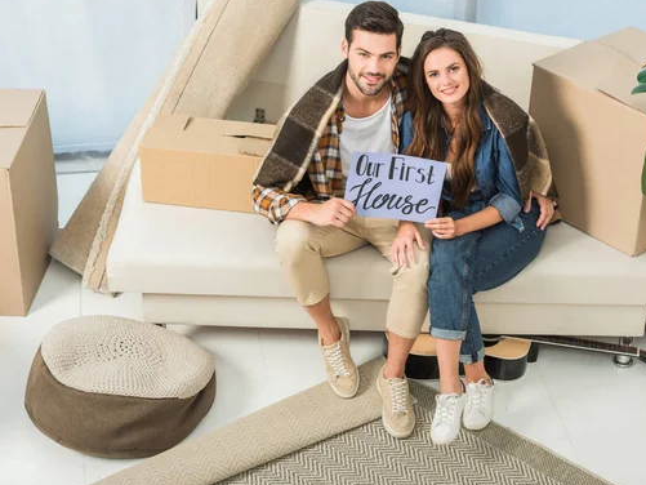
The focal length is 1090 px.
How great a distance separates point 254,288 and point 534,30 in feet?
4.79

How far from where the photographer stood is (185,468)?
2243 millimetres

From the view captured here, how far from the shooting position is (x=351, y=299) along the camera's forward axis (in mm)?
2561

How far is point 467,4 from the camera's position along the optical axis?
3.38 meters

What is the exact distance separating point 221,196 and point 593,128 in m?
0.90

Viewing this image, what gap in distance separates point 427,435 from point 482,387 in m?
0.16

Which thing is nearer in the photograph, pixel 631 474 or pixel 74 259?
pixel 631 474

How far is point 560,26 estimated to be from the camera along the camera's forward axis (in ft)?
11.2

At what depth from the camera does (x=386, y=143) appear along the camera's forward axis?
8.00ft

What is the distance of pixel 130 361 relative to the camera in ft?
7.81

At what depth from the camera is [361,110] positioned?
2.42 metres

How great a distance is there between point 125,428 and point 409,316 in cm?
65

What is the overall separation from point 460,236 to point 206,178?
25.5 inches

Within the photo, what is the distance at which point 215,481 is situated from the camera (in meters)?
2.24

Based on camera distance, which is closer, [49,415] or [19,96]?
[49,415]

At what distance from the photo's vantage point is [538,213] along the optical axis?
2519mm

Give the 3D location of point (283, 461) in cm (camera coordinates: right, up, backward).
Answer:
(-9, -47, -232)

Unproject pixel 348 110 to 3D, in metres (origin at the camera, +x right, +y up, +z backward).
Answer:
(0.06, 0.29, -2.42)

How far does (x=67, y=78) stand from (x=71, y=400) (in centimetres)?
131

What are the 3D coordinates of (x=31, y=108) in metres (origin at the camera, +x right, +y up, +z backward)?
(-0.75, 0.35, -2.82)
